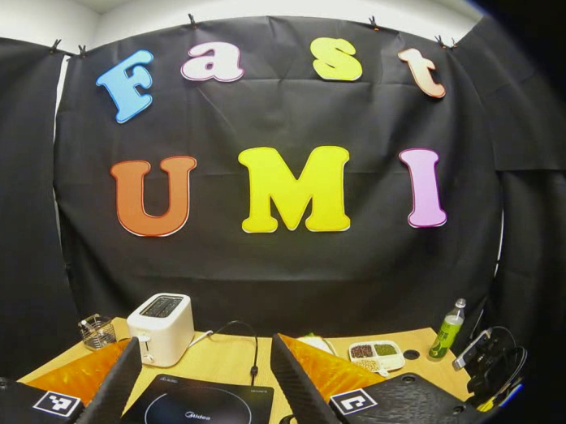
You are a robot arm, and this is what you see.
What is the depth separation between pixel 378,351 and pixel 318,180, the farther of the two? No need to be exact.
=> 205 millimeters
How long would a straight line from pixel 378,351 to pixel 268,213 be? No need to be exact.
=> 558 millimeters
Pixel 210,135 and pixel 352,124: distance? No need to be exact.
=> 457 millimeters
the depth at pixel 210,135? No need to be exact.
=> 756 millimeters
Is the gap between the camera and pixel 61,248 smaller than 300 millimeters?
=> no
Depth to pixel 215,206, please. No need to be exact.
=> 763 millimeters
